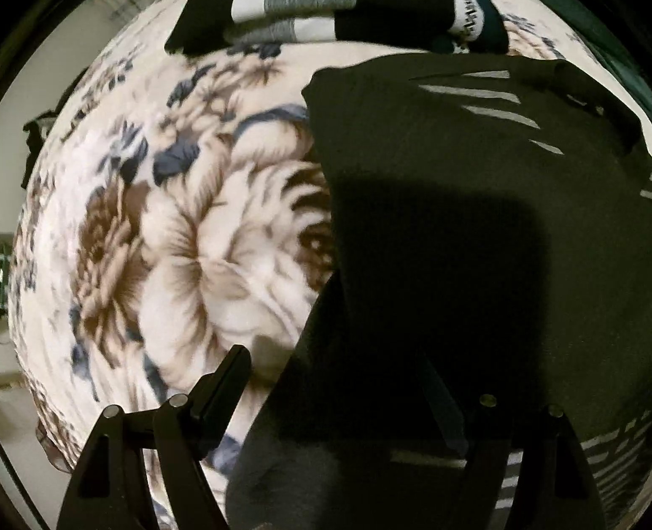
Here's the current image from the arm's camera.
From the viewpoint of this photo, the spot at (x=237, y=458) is 4.2 inches away.
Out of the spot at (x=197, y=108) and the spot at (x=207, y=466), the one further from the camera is the spot at (x=197, y=108).
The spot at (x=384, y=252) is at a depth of 4.3 inches.
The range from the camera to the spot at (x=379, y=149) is 4.5 inches.
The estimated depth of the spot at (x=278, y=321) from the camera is 4.7 inches.
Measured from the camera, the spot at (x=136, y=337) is 5.1 inches away.
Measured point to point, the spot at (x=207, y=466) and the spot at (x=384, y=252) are 6.4 inches apart.
